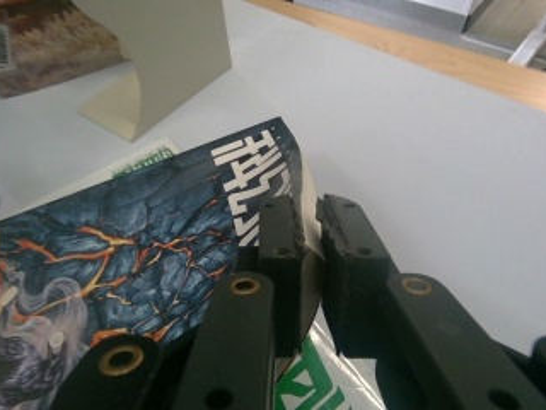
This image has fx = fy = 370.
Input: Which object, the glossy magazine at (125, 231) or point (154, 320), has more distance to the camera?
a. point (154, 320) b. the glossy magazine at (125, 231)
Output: b
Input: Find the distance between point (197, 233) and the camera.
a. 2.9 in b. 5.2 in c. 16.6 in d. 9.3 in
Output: d
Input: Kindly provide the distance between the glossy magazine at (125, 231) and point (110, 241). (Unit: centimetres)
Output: 1.1 cm
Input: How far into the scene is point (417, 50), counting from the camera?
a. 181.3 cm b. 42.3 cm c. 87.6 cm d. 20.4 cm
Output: b
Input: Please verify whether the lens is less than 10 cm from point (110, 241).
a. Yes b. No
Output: b
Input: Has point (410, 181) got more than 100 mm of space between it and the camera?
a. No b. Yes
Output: b
